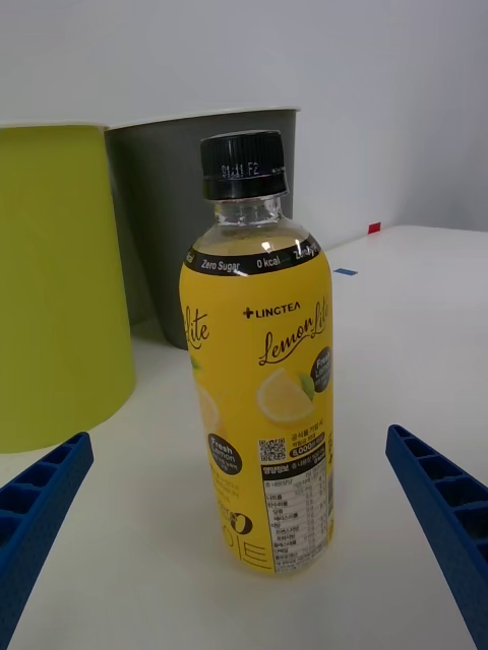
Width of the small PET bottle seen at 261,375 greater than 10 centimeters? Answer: No
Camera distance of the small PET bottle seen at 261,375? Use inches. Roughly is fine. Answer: 6 inches
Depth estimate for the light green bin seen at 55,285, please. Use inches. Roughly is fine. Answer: 11 inches
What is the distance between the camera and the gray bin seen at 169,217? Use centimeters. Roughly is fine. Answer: 37 centimeters
